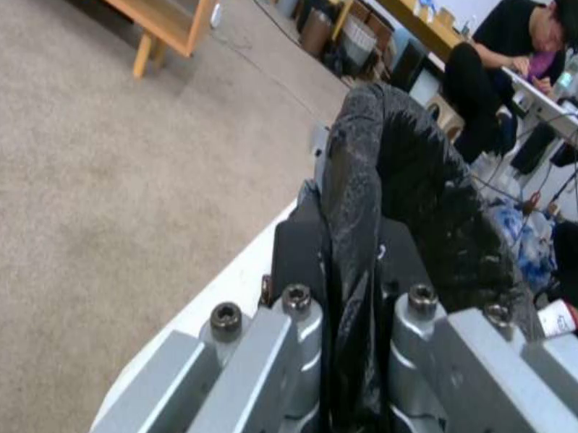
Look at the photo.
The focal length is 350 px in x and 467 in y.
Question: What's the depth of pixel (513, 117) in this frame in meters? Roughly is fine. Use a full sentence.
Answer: Seen from the camera, pixel (513, 117) lies at a depth of 1.9 meters.

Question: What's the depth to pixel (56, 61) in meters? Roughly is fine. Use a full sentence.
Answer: The depth of pixel (56, 61) is 1.0 meters.

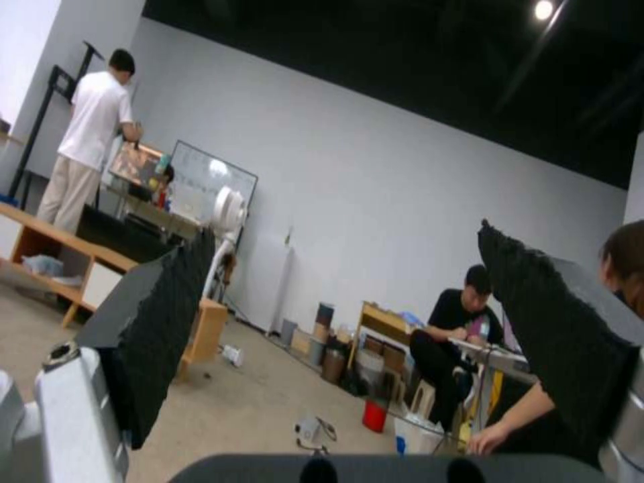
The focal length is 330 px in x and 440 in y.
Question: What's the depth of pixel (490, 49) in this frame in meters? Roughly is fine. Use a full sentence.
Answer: Seen from the camera, pixel (490, 49) lies at a depth of 5.1 meters.

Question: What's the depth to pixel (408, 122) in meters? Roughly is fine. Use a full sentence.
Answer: The depth of pixel (408, 122) is 5.1 meters.

